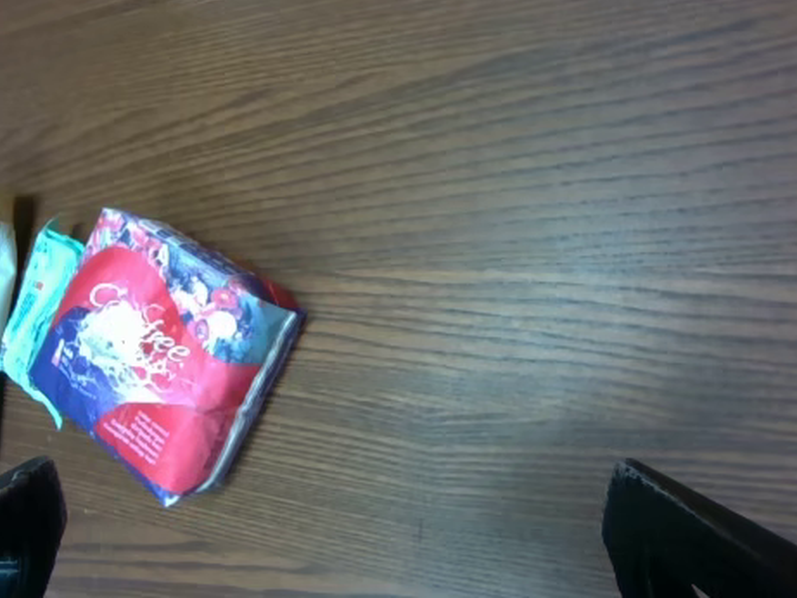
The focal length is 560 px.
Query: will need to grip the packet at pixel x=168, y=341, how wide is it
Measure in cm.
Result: 13
